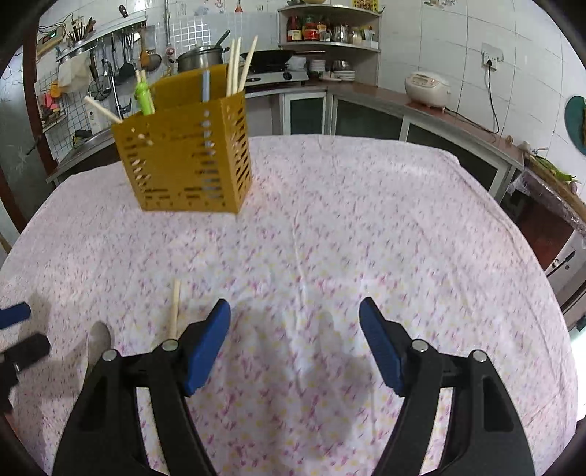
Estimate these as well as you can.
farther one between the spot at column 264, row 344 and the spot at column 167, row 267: the spot at column 167, row 267
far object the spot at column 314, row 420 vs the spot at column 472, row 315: the spot at column 472, row 315
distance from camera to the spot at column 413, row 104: 85.7 centimetres
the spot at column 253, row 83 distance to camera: 91.4 centimetres
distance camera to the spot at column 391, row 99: 90.0 centimetres
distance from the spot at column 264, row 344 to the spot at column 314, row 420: 6.6 centimetres
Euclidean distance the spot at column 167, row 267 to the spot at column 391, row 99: 119.7 centimetres
